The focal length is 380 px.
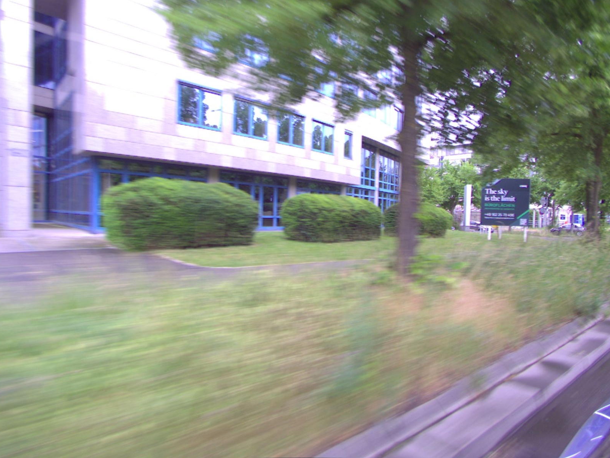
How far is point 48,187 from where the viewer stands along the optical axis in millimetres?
23461

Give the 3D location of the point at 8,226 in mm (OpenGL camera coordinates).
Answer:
(-10260, 92, -13036)

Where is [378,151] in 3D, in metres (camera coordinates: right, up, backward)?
(6.34, 6.41, -32.52)

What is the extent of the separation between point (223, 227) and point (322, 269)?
281 inches

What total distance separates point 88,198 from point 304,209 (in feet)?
30.6

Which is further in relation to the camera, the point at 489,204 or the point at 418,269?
the point at 489,204

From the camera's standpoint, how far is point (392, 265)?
207 inches

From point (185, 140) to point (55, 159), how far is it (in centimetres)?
1212

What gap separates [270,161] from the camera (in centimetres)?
2053

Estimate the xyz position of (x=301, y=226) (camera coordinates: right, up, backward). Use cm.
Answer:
(-12, 8, -1569)

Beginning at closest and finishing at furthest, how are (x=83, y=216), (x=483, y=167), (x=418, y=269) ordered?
1. (x=418, y=269)
2. (x=483, y=167)
3. (x=83, y=216)

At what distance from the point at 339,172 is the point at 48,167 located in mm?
18268

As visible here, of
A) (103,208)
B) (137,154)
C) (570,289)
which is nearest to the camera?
(570,289)

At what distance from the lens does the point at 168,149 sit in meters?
16.6

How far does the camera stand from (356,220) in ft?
56.1

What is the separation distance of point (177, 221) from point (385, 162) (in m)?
25.8

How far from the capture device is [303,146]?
73.5 ft

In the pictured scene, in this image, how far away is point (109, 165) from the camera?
16618mm

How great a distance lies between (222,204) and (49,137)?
1796cm

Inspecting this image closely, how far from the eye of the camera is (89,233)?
49.9 feet

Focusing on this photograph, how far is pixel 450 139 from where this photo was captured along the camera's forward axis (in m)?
6.83

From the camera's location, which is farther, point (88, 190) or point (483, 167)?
point (88, 190)

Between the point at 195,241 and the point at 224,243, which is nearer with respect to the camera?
the point at 195,241
